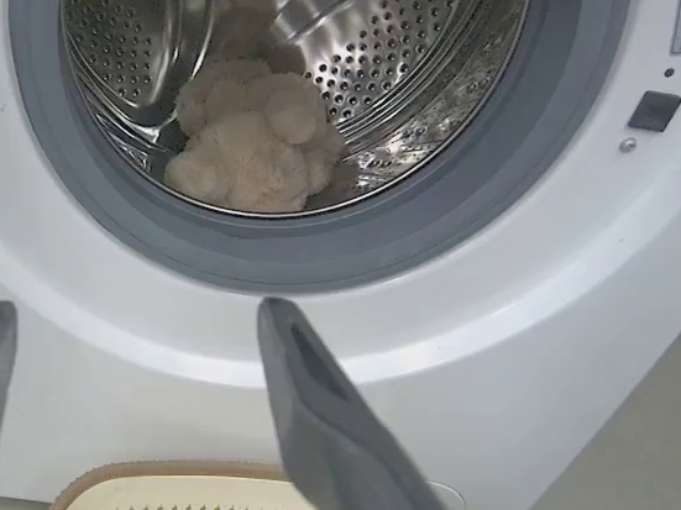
Input: Does pixel (655, 36) or pixel (99, 395) sit farther from the camera?
Output: pixel (99, 395)
Input: Please determine whether pixel (394, 89) is closer to the camera than pixel (441, 162). (yes/no)
Output: No.
Input: Give me the depth of pixel (496, 492). (Unit: m)
Output: 0.589
Input: Between pixel (441, 162) and pixel (464, 397), what's the distance, in m?
Output: 0.181
Input: Estimate the camera's range to pixel (464, 397). (Unit: m)
Output: 0.506
